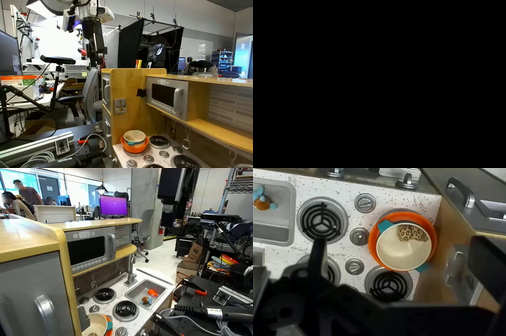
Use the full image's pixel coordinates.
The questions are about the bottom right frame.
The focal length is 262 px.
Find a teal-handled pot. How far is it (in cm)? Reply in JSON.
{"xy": [403, 259], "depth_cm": 65.5}
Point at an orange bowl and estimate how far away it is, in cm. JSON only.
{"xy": [373, 244], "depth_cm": 63.3}
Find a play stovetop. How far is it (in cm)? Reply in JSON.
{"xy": [345, 251], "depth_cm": 71.8}
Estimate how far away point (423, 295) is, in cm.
66.3
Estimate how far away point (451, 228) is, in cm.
55.5
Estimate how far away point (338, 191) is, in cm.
65.2
